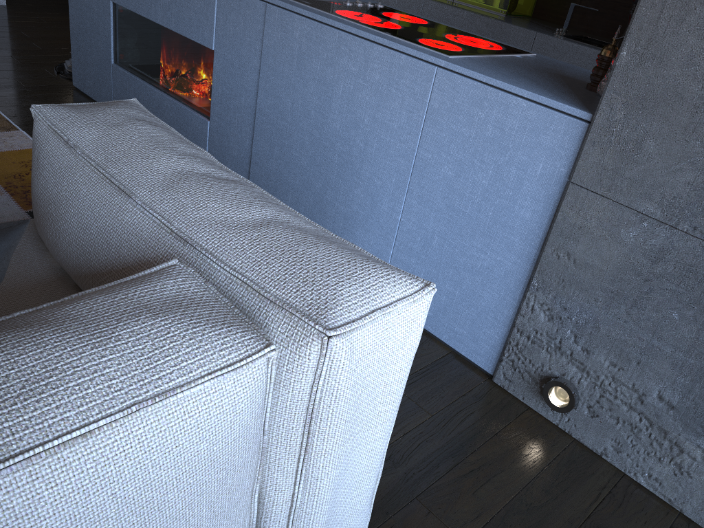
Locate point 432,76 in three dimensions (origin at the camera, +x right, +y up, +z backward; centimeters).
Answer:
(23, 55, -176)

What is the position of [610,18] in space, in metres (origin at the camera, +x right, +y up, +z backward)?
(1.78, 1.72, -4.20)

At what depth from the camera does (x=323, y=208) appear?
2.24 meters

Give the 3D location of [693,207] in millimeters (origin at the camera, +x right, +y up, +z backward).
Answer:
(755, 134, -1349)

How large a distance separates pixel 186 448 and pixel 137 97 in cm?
263

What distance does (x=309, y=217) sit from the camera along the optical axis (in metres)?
2.30

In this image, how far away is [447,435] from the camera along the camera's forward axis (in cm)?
164

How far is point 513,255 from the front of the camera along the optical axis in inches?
67.6

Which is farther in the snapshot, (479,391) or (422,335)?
(422,335)

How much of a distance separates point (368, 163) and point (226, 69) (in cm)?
83

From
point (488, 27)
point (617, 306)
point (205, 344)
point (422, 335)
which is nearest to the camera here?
point (205, 344)

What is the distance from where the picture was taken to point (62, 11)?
5098 mm

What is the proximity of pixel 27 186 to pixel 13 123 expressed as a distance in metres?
0.71

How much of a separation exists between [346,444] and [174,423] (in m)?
0.36

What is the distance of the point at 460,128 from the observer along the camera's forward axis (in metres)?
1.74

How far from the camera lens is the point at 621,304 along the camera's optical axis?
1521 millimetres

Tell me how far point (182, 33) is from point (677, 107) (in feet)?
6.62

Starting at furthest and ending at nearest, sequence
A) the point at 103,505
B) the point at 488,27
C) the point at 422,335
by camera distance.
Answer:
the point at 488,27
the point at 422,335
the point at 103,505

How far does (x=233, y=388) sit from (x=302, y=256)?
28 cm

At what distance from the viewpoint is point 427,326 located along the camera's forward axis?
2.02m

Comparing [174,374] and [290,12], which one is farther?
[290,12]

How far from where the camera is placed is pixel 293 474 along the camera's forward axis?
1010 millimetres

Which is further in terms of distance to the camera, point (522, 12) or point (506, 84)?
point (522, 12)
